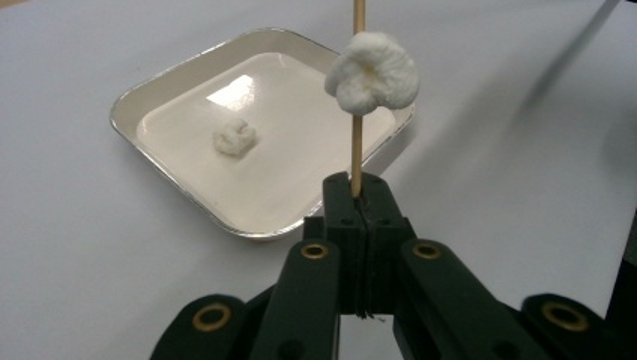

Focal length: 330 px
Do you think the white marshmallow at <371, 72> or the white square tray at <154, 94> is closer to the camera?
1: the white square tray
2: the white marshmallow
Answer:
2
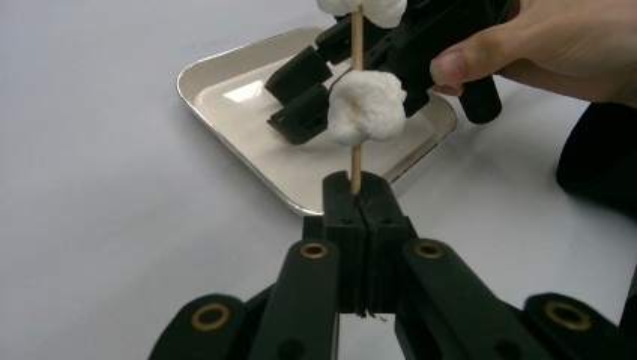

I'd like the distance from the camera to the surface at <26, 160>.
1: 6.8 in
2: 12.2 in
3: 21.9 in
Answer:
1
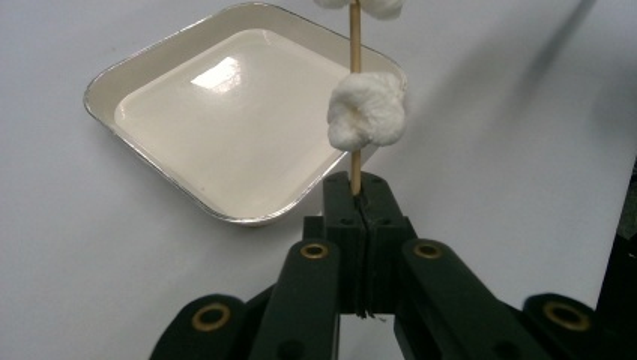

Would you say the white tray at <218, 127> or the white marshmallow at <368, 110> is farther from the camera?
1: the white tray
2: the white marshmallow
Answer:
1
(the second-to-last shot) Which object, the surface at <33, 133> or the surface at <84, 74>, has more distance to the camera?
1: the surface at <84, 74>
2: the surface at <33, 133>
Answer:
1
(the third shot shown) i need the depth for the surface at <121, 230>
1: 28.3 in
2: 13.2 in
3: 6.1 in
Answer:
3
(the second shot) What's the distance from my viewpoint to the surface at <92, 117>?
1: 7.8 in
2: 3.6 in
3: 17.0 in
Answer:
1
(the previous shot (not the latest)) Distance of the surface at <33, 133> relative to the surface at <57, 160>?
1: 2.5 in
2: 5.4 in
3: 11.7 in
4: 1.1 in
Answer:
4
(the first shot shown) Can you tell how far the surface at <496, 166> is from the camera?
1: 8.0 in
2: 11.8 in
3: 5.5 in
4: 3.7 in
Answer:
1
